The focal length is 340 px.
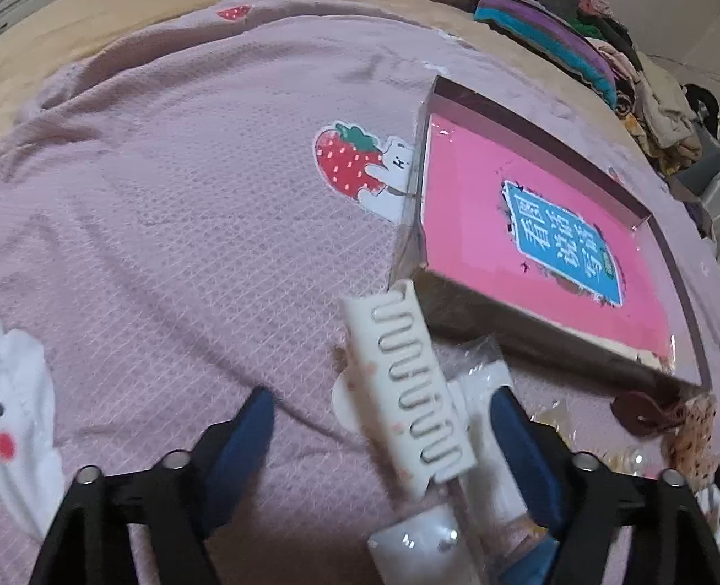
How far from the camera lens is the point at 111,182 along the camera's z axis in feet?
0.477

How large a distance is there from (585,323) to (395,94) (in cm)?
24.4

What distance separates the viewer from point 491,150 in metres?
0.268

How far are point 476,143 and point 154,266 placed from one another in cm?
26.4

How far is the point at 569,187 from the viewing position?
29.0 cm

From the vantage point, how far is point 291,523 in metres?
0.100

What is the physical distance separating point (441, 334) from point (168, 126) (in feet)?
0.677

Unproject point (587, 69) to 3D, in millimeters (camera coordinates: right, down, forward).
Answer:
(748, -773, 764)

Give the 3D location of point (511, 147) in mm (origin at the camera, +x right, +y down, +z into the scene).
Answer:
(142, -141, 280)

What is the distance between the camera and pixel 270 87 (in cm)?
21.3

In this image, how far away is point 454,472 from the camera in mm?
98

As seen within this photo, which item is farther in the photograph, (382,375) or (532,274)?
(532,274)

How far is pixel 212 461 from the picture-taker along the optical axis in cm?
7.0

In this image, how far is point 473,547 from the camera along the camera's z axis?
0.108 metres

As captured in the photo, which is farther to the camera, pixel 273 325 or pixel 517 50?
pixel 517 50

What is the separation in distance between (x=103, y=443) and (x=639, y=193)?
65.9 centimetres

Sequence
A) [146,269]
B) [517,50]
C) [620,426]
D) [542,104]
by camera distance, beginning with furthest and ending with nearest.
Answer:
[517,50] > [542,104] > [620,426] > [146,269]

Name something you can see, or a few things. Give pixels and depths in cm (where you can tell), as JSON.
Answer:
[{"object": "white comb-shaped hair clip", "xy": [407, 385], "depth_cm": 10.6}, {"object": "dark red clip", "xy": [639, 412], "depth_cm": 15.2}, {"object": "white earring card", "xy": [430, 568], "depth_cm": 10.1}, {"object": "clear packet", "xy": [485, 391]}, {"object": "shallow brown box", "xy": [671, 264]}]
